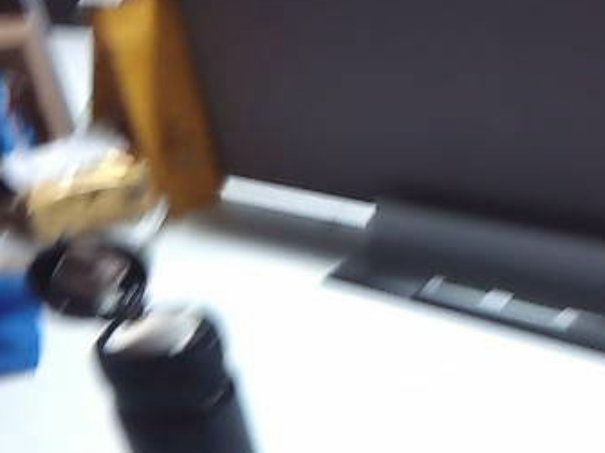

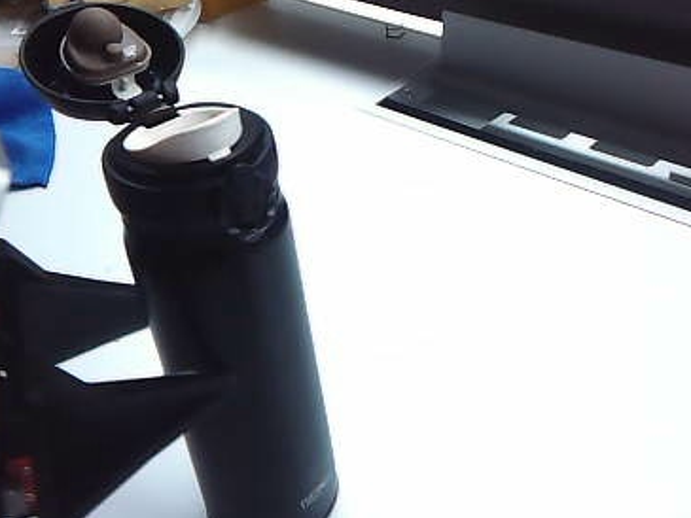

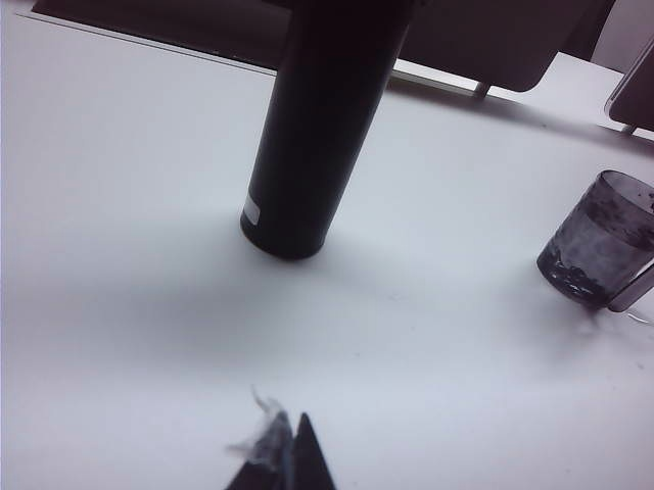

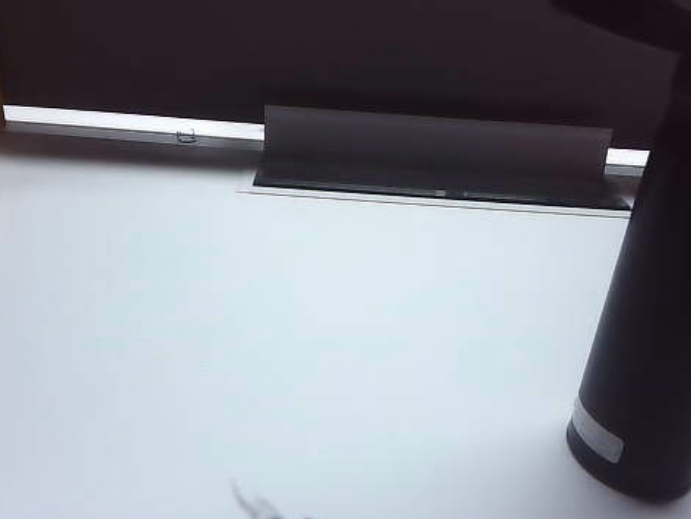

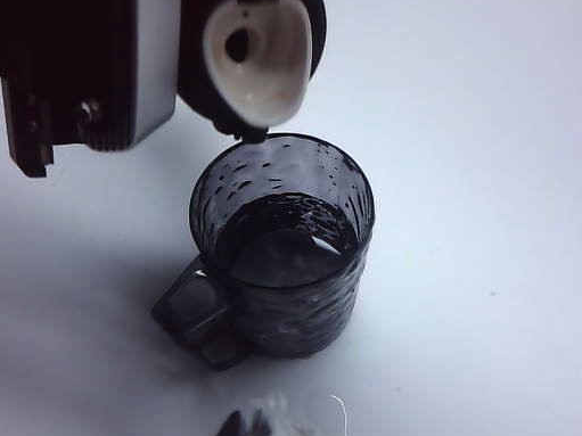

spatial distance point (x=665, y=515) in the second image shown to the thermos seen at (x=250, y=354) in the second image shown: 21.0 cm
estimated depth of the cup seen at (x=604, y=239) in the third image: 37.7 cm
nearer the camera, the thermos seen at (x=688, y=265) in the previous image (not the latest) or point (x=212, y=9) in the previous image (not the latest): the thermos seen at (x=688, y=265) in the previous image (not the latest)
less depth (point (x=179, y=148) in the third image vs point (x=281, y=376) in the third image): point (x=281, y=376) in the third image
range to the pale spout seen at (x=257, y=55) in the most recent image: 18.5 cm
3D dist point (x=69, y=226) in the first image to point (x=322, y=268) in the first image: 30.5 cm
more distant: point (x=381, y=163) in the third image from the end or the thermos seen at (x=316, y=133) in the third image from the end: point (x=381, y=163) in the third image from the end
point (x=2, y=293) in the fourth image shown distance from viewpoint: 44.1 cm
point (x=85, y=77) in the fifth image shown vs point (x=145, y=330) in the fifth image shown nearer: point (x=85, y=77) in the fifth image shown
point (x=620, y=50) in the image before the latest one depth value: 69.2 cm
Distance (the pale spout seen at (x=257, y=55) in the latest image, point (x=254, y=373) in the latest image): 16.6 cm
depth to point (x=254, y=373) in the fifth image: 27.3 cm
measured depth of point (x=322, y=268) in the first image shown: 88.2 cm
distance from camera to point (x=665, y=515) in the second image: 39.5 cm
